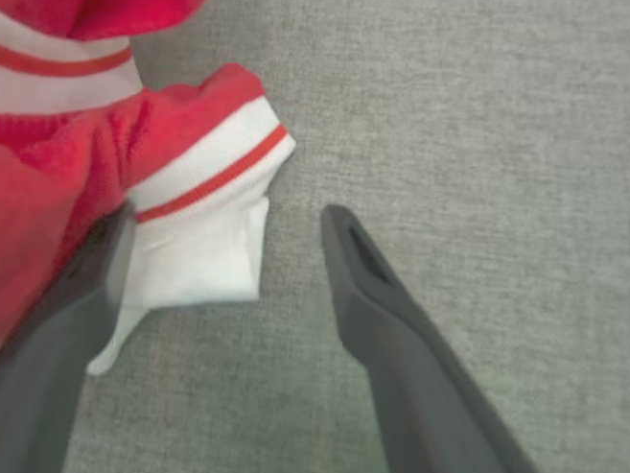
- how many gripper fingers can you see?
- Two gripper fingers are visible.
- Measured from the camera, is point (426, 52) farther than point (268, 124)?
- yep
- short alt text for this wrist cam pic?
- Gripper over red garment with striped white trim
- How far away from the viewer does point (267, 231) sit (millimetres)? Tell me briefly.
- Somewhere near 124 millimeters.
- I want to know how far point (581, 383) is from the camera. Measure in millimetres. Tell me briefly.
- Roughly 120 millimeters.
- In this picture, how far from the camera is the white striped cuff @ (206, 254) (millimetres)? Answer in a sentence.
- I'd estimate 109 millimeters.
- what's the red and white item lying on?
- It's lying on a grey, fabric-like surface.
